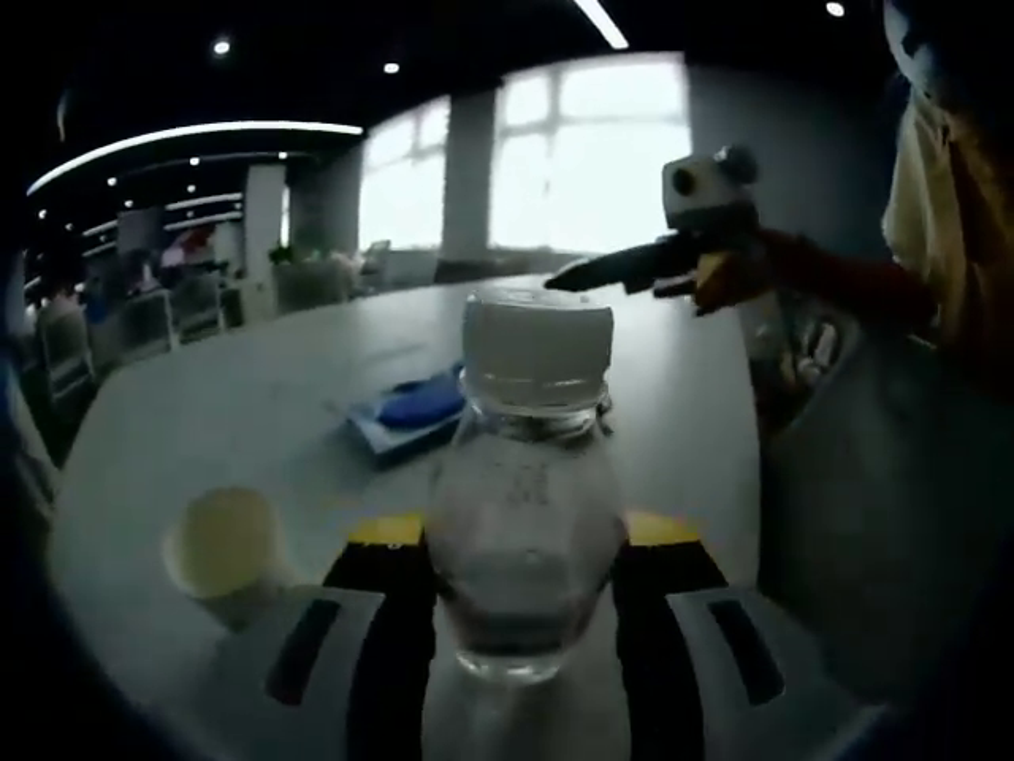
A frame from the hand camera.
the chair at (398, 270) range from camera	261.4 centimeters.
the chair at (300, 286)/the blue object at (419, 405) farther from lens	The chair.
